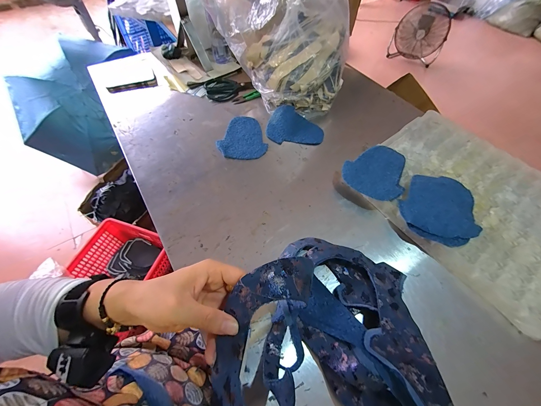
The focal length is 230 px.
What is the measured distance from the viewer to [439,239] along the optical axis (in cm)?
43.4

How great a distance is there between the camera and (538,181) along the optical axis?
1.783 ft

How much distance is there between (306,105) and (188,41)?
520 millimetres

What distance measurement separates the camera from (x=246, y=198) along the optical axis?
1.680 feet

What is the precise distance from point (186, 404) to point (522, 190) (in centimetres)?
81.2

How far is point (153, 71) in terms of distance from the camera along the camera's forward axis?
773 millimetres

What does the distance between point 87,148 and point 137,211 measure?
68.5cm

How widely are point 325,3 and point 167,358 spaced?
81.3 centimetres

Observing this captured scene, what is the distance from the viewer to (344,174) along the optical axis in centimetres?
50.7

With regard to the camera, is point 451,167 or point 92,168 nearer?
point 451,167

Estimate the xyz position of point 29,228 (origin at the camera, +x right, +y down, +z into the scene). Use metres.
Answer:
(-1.517, 0.161, 1.440)

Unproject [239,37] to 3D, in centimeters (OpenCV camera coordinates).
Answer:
(-8.0, -42.1, 58.2)

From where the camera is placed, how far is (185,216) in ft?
1.562

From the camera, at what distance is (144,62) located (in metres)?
0.817

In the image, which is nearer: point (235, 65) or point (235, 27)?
point (235, 27)

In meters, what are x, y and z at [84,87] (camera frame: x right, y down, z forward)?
(-1.125, -0.695, 1.380)

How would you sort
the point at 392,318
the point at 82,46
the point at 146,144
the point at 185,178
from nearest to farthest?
the point at 392,318 < the point at 185,178 < the point at 146,144 < the point at 82,46

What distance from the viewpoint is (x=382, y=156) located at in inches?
21.32

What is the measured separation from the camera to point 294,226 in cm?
47.6

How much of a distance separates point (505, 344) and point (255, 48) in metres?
0.816

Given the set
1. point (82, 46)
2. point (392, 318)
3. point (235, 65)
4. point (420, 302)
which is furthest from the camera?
point (82, 46)

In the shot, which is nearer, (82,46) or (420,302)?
(420,302)

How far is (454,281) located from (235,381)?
448 millimetres
